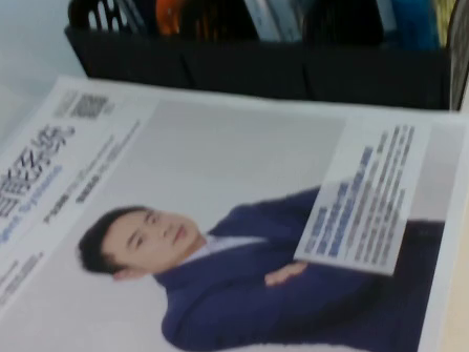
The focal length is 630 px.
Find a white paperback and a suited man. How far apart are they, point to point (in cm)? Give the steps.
White paperback: pixel (191, 260), depth ≈ 33.1 cm
Suited man: pixel (237, 289), depth ≈ 31.2 cm
Gap across the image ≈ 2.9 cm
Depth gap = 33.1 - 31.2 = 1.9 cm
Distance = √(gap across the image² + depth gap²) = √(2.9² + 1.9²) = 3.5 cm
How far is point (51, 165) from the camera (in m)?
0.404
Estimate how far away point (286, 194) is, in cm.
35.3
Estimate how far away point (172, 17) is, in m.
0.439
